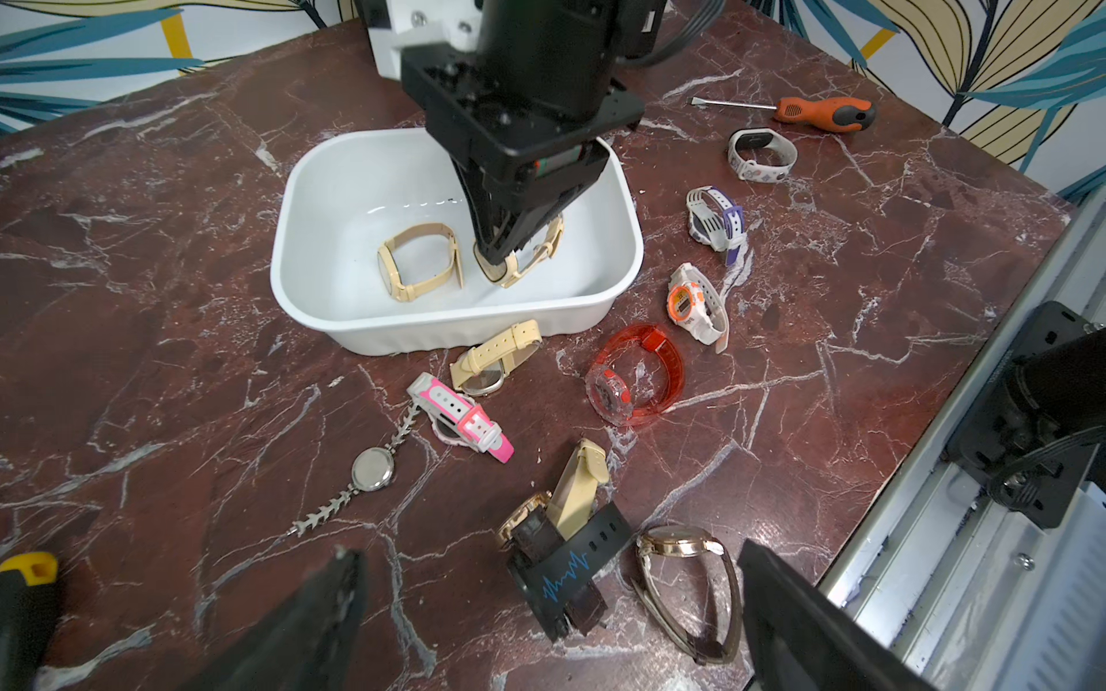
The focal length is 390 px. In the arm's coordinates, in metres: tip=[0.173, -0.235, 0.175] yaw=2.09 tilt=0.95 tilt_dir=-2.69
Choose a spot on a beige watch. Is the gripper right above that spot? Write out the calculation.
Beige watch: pixel (405, 293)
Spot straight below the gripper: (531, 561)
Offset right in the image ≈ -0.100 m
Offset up in the image ≈ 0.172 m
Image right, in the arm's axes = (cos(yaw), sin(yaw)) = (cos(2.09), sin(2.09)) = (-0.496, 0.868)
Image up, in the arm's axes = (-sin(yaw), cos(yaw)) = (-0.868, -0.496)
Move = offset right × image right + offset up × image up = -0.100 × (-0.496, 0.868) + 0.172 × (-0.868, -0.496) = (-0.100, -0.172) m
New position = tip + move = (0.173, -0.235) + (-0.100, -0.172) = (0.073, -0.407) m
Distance to move = √((-0.100)² + (-0.172)²) = 0.199 m
Lined up (within 0.02 m)? 0.199 ≥ 0.02, so no
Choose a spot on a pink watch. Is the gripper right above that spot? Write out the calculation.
Pink watch: pixel (451, 409)
Spot straight below the gripper: (531, 561)
Offset right in the image ≈ -0.050 m
Offset up in the image ≈ 0.079 m
Image right, in the arm's axes = (cos(yaw), sin(yaw)) = (cos(2.09), sin(2.09)) = (-0.496, 0.868)
Image up, in the arm's axes = (-sin(yaw), cos(yaw)) = (-0.868, -0.496)
Move = offset right × image right + offset up × image up = -0.050 × (-0.496, 0.868) + 0.079 × (-0.868, -0.496) = (-0.044, -0.083) m
New position = tip + move = (0.173, -0.235) + (-0.044, -0.083) = (0.129, -0.318) m
Distance to move = √((-0.044)² + (-0.083)²) = 0.094 m
Lined up (within 0.02 m)? 0.094 ≥ 0.02, so no
